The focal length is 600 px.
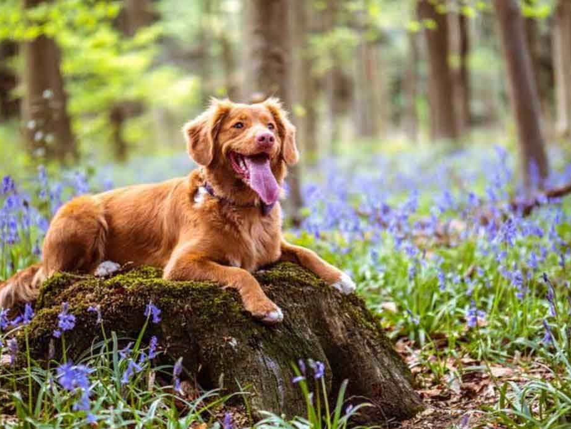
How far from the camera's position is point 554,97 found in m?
28.9

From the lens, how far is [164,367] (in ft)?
10.5

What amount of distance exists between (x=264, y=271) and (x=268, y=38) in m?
4.61

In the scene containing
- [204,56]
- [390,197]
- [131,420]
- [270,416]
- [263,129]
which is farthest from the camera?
[204,56]

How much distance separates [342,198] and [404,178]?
3.94 meters

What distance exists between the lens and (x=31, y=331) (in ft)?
10.9

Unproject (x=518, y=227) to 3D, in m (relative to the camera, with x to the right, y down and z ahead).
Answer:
(1.97, 0.11, 5.02)

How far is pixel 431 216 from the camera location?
574 centimetres

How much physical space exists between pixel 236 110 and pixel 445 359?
2250mm

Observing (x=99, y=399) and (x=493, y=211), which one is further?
(x=493, y=211)

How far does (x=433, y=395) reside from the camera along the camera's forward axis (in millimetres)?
3900

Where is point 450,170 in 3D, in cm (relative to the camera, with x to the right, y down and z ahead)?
(326, -88, 1176)

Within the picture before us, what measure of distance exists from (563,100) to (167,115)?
22827 millimetres

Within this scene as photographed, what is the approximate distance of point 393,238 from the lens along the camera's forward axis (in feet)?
18.6

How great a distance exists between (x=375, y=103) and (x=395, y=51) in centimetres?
1347

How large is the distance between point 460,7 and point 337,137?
16.7 m

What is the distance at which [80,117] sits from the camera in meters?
22.3

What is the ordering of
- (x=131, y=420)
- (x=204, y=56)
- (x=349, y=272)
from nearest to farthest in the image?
(x=131, y=420) → (x=349, y=272) → (x=204, y=56)

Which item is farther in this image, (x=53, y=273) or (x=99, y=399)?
(x=53, y=273)

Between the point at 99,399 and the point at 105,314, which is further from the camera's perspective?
the point at 105,314

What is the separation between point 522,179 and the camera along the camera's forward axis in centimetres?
879

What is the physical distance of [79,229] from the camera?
412cm

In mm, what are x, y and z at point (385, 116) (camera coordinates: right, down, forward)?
(5027, -4933, 30031)
